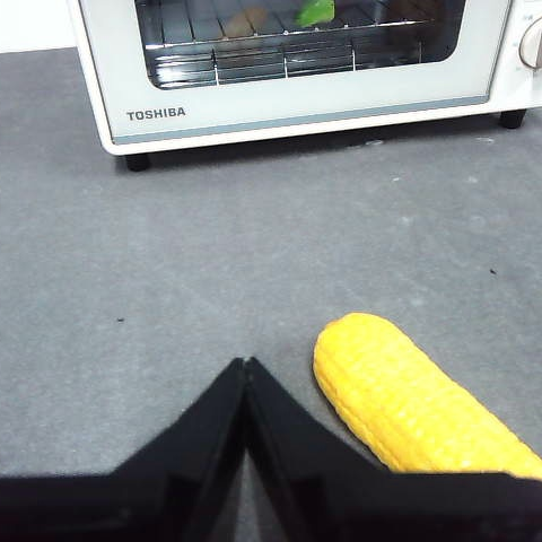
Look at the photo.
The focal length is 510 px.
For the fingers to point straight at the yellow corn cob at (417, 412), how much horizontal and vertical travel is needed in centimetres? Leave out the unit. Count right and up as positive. [6.2, -4.4]
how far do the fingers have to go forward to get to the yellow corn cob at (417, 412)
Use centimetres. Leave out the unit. 5.4
